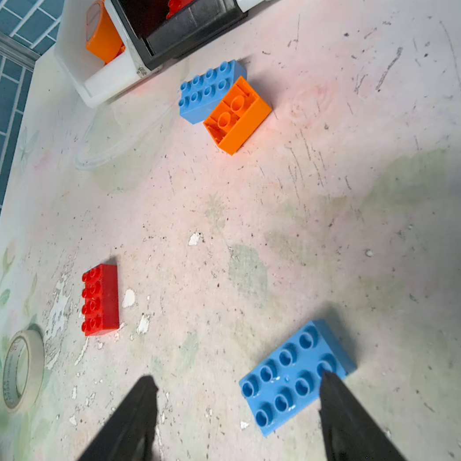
### If a text caption were centered exactly between the red lego located at (x=100, y=309) and the blue lego located at (x=280, y=388), on which side of the caption would the blue lego located at (x=280, y=388) be: right or left?
right

### If the blue lego located at (x=280, y=388) were moved to the other side of the red lego located at (x=100, y=309), which way would it travel in the picture, right or left?
left

